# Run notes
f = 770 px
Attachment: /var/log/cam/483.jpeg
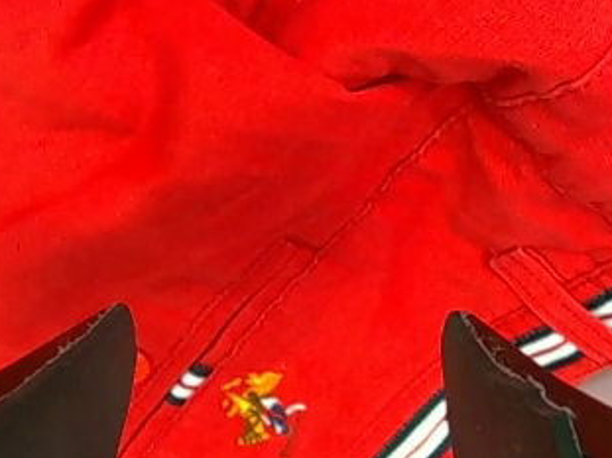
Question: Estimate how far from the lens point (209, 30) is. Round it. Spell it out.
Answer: Seventeen centimetres.

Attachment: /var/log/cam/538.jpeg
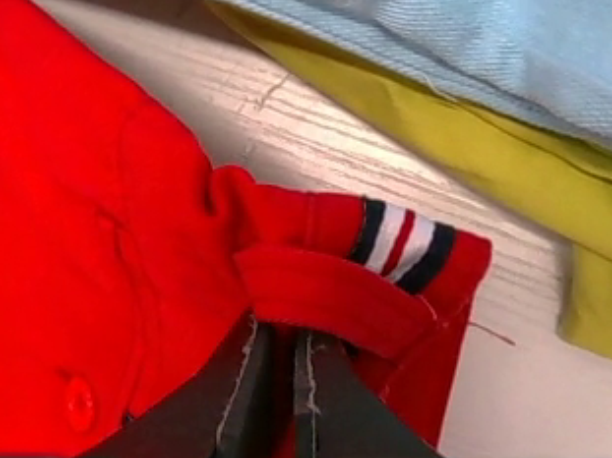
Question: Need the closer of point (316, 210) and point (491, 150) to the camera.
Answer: Point (316, 210).

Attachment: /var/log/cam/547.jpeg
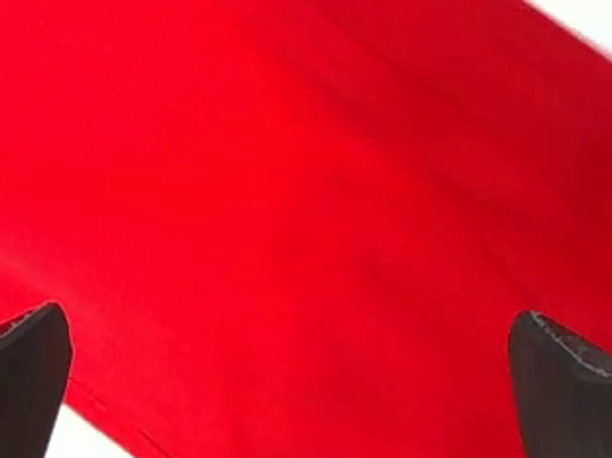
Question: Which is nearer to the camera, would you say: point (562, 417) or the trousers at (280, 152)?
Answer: Point (562, 417).

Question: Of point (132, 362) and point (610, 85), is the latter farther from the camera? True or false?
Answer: False.

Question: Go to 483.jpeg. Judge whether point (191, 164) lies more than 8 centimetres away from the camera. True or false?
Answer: True.

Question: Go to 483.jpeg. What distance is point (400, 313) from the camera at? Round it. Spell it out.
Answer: Twenty-three centimetres.

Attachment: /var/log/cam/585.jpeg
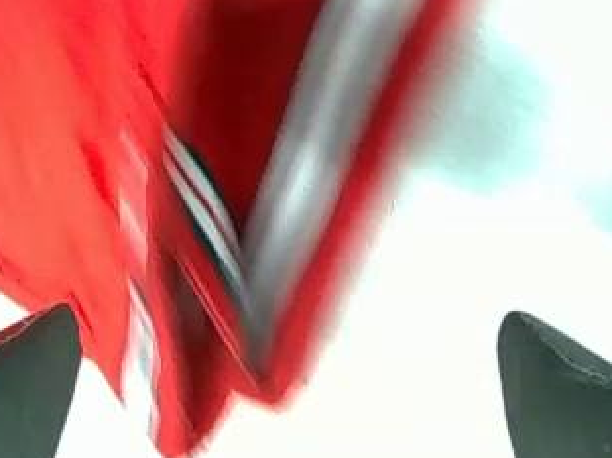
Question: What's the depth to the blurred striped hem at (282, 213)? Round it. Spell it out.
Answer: Nineteen centimetres.

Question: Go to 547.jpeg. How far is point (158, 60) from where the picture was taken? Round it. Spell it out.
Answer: Twenty-nine centimetres.

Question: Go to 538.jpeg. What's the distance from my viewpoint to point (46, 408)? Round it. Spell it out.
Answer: Twenty-five centimetres.

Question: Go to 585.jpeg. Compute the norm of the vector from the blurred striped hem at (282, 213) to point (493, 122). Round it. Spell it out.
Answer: Five centimetres.

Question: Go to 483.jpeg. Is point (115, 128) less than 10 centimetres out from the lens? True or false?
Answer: False.

